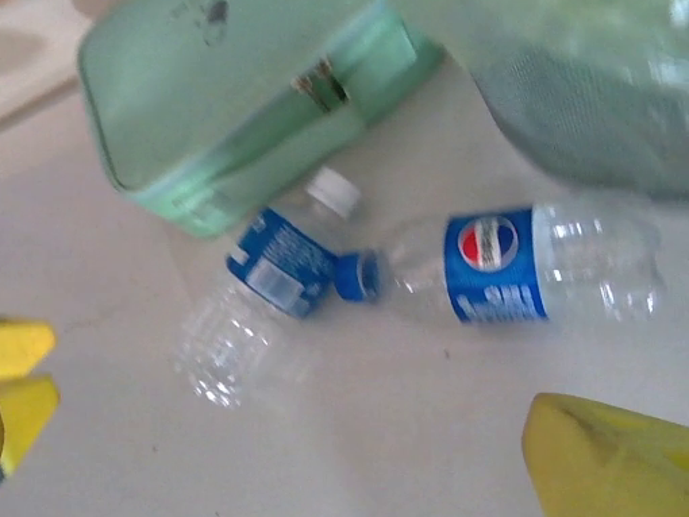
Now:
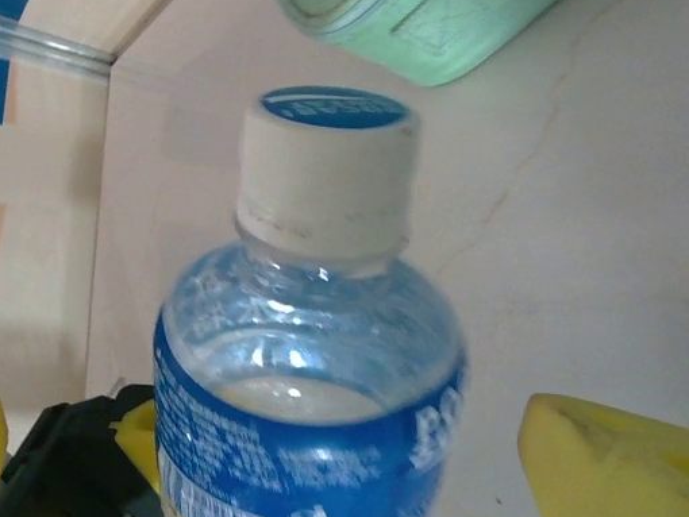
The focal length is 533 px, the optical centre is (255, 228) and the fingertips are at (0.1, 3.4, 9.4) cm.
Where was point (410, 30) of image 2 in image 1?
[185, 205]
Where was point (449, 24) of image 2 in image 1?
[207, 206]
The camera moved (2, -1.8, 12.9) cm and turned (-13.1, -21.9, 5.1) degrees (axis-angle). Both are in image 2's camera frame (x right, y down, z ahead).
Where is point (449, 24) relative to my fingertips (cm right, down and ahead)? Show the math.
Match in image 1: (207, 206)
Lens distortion: small
Corrected for the turn = (207, 206) rotated by (13.1, 21.9, -5.1) degrees = (410, 71)
Disparity in y = 71 - 24 = 47 px
Pixels from centre = 71 - 228 = -157 px
Depth = (focal length * move down - pixels from centre * move ahead) / disparity = (533 * (-1.8) - (-157) * 12.9) / 47 = (-959.4 - (-2025.3)) / 47 = 1065.9 / 47 = 22.7 cm
Right of the camera = (x - centre x) * depth / focal length = (449 - 255) * 22.7 / 533 = 8.3 cm
Down from the camera = (y - centre y) * depth / focal length = (24 - 228) * 22.7 / 533 = -8.7 cm
Offset = (right, down, depth) - fingertips = (8.3, -8.7, 22.7) - (0.1, 3.4, 9.4) = (8.2, -12.1, 13.3) cm
Is that point where the fingertips would close? no
